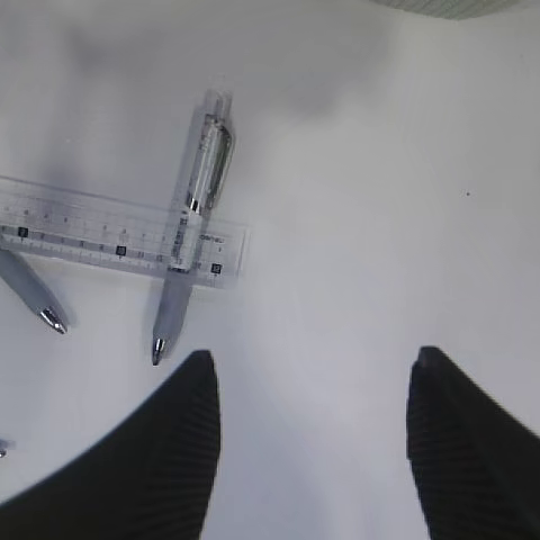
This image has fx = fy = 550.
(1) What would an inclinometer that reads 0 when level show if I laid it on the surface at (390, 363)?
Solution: Roughly 0 degrees.
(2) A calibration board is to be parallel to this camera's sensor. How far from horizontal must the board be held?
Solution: Roughly 8 degrees.
